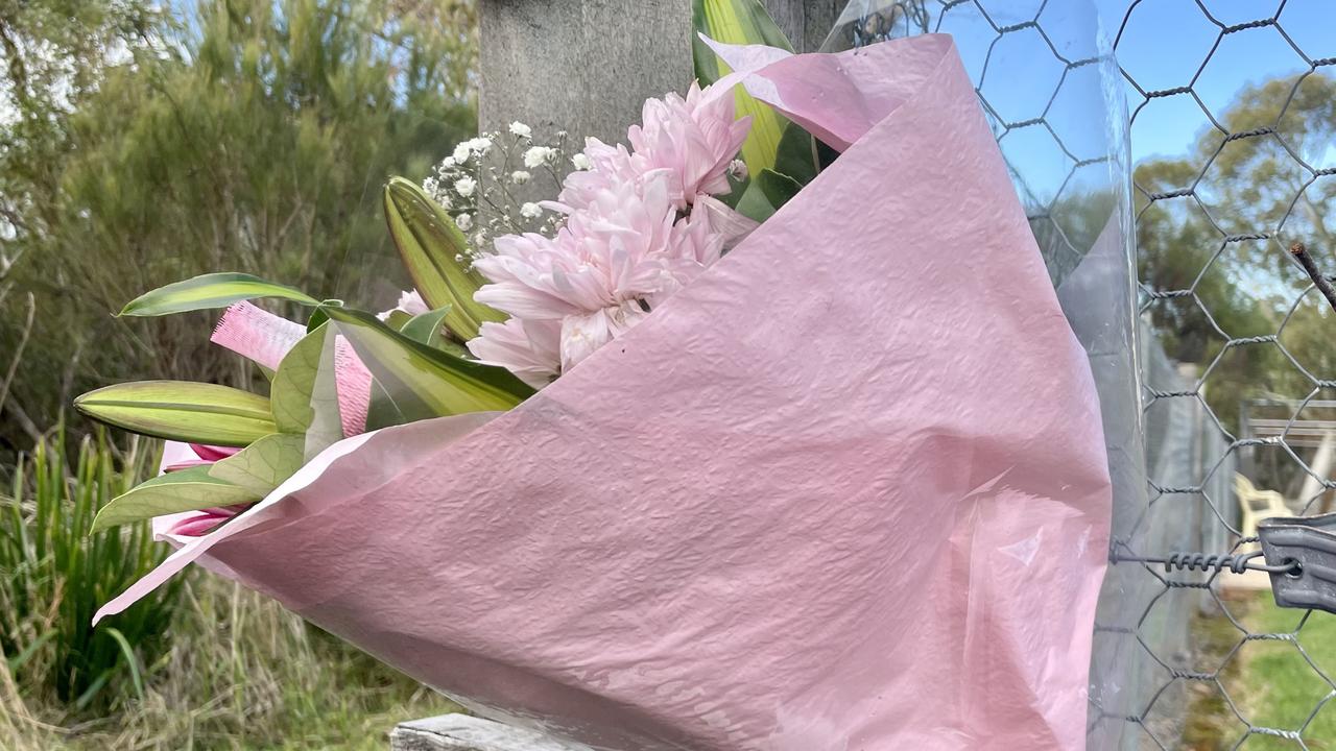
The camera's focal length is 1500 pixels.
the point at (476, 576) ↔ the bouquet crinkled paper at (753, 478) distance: 4.3 in
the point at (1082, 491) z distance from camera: 23.6 in
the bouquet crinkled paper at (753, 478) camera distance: 21.2 in
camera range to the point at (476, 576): 21.8 in
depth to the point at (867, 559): 22.1 in
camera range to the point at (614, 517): 21.2 in
